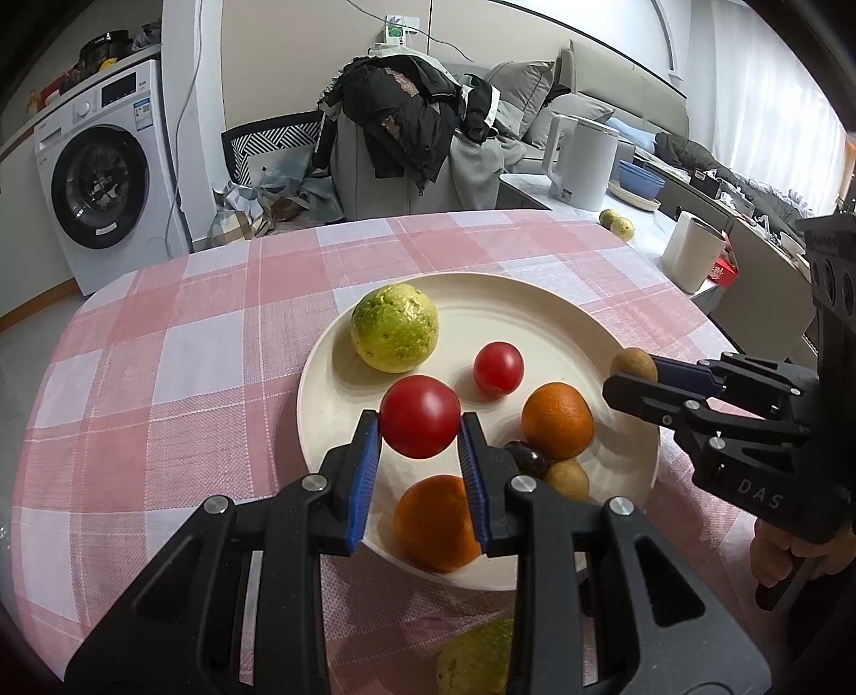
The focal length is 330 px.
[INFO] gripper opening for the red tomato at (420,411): 30 millimeters
